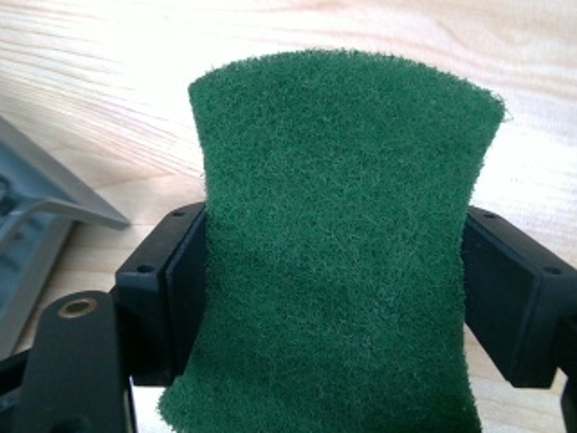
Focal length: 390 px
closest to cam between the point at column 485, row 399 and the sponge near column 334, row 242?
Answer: It looks like the sponge near column 334, row 242 is nearer.
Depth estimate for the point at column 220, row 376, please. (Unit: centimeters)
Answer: I'd estimate 8.7 centimeters.
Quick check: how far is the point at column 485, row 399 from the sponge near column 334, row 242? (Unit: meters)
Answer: It comes to 0.117 meters.
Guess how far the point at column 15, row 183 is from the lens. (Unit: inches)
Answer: Approximately 5.3 inches.
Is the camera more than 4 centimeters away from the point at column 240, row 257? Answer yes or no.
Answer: Yes
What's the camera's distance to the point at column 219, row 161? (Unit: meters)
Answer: It's roughly 0.088 meters from the lens.
